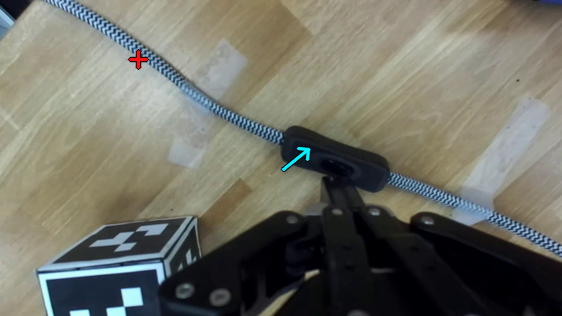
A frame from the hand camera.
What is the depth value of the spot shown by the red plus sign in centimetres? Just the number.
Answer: 17.1
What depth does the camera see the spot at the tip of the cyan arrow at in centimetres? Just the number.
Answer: 16.4
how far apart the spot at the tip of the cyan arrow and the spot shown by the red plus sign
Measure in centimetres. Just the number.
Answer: 10.2
